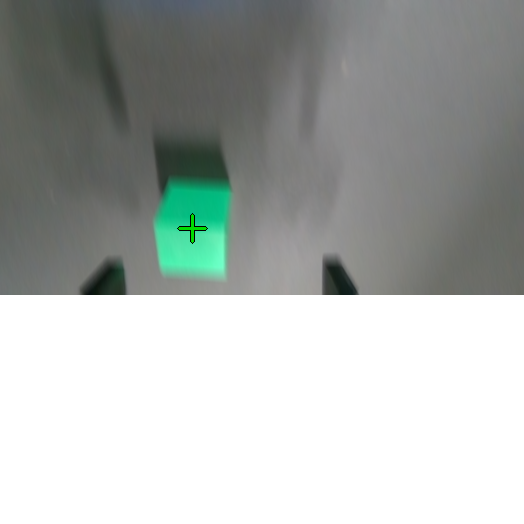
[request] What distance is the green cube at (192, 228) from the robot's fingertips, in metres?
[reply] 0.031 metres
